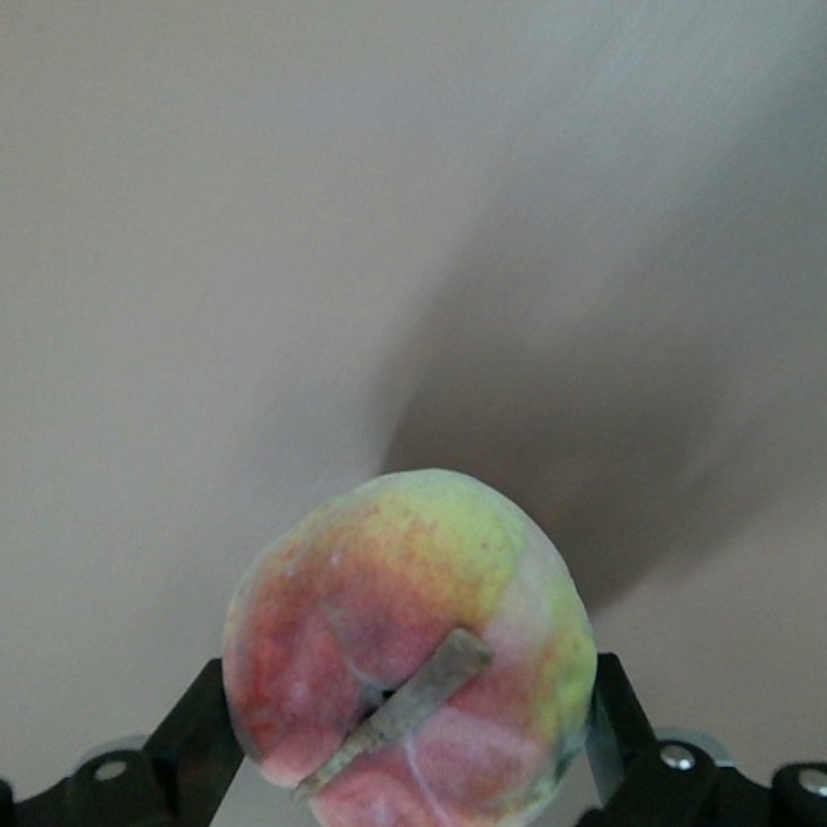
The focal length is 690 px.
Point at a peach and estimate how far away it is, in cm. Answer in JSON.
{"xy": [417, 556], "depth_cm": 12.1}
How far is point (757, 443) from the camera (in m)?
0.171
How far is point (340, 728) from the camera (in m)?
0.122
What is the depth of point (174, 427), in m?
0.199
